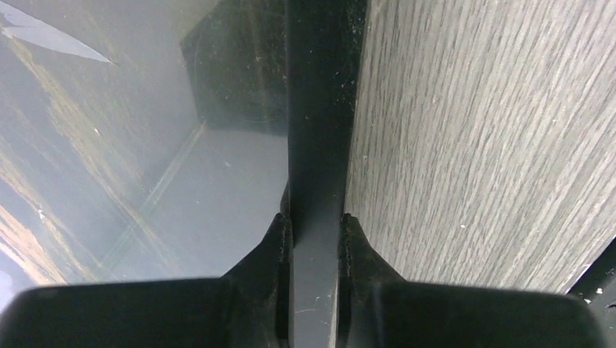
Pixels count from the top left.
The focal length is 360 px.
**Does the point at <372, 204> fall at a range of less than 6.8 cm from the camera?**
nope

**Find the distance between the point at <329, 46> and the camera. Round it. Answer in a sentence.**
The point at <329, 46> appears at a camera distance of 11 cm.

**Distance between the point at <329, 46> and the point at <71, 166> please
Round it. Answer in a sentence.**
In the real scene, the point at <329, 46> and the point at <71, 166> are separated by 14 cm, point to point.

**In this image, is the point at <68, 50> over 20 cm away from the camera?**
nope

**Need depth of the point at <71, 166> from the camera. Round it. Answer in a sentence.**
The point at <71, 166> has a depth from the camera of 17 cm.

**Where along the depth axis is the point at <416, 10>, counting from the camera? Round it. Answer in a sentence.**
The depth of the point at <416, 10> is 10 cm.

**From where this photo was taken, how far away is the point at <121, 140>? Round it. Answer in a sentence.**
The camera's distance to the point at <121, 140> comes out to 15 cm.

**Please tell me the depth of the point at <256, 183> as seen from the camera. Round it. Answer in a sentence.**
The camera sees the point at <256, 183> at a depth of 15 cm.

